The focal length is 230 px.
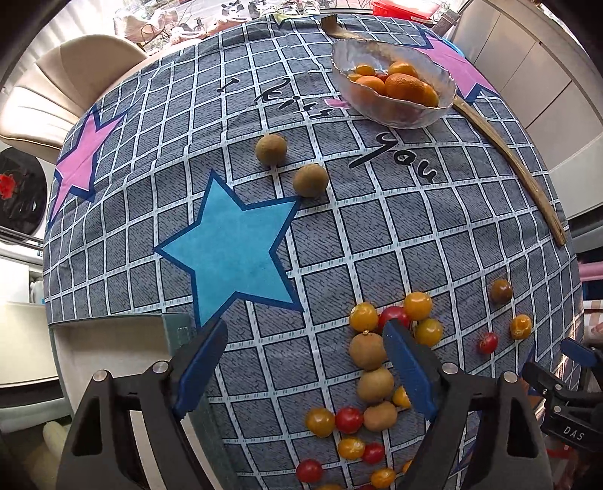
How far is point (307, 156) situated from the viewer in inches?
7.13

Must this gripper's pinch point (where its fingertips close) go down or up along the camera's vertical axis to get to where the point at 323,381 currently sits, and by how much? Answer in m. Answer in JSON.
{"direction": "down", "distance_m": 0.055}

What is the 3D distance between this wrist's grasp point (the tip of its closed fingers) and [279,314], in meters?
0.036

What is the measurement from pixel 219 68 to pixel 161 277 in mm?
268

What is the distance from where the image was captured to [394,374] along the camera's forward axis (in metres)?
0.150

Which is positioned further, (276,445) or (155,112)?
(155,112)

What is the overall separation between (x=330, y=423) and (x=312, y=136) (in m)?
0.227

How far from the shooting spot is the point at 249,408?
149 millimetres

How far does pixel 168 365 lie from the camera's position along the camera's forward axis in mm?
66

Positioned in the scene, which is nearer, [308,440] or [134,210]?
[308,440]

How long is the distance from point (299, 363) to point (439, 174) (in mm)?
199

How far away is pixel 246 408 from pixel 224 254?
12.3 cm

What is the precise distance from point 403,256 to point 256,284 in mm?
111

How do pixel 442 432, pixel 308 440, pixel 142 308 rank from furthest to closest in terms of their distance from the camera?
1. pixel 142 308
2. pixel 308 440
3. pixel 442 432

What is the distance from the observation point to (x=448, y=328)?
153 millimetres

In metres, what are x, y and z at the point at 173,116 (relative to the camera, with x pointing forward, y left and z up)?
(0.202, 0.150, 0.162)

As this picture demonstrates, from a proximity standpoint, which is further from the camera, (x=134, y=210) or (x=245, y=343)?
(x=134, y=210)

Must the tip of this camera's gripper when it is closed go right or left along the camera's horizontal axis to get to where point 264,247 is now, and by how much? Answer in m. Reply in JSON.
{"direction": "left", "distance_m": 0.029}

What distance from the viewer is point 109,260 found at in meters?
0.175

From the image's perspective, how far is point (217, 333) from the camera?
0.302 feet

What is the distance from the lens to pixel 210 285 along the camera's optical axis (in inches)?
6.56

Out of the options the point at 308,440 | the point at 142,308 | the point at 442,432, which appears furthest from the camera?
the point at 142,308

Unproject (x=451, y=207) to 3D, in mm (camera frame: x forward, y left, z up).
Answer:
(167, -126, 42)

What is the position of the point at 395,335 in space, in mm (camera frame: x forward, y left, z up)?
(91, -40, -34)

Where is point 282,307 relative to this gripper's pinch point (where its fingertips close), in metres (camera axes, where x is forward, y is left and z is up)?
(0.032, 0.015, -0.001)

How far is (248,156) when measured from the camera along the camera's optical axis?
0.185 meters

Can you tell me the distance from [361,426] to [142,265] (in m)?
0.228
